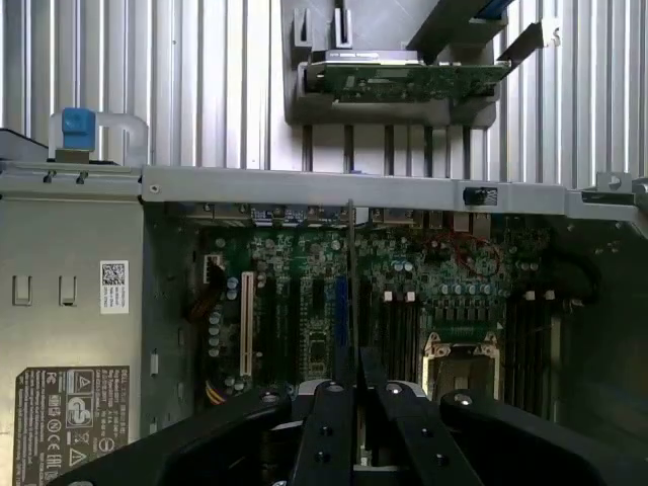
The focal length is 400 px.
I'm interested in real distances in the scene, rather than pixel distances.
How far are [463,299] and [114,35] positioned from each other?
39.4cm

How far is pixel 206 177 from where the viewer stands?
193mm

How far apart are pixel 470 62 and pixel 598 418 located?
340 mm

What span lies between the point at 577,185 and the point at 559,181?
22 mm

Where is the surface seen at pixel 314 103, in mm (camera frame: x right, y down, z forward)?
(-8, -124, 343)

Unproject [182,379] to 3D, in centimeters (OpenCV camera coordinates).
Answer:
(-10.4, 9.8, 29.4)

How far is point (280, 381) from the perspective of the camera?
35.0 cm

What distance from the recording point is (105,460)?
75 millimetres

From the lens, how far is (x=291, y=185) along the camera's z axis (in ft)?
0.655

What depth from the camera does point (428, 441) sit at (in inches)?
3.18

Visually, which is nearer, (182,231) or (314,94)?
(182,231)

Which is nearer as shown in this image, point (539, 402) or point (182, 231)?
point (182, 231)

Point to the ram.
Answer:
[351, 284]

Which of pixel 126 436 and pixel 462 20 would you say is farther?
pixel 462 20

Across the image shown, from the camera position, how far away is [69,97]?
33.9 centimetres

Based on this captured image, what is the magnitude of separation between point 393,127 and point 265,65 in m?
0.133

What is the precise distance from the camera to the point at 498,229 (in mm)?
380

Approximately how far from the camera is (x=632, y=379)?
300 mm
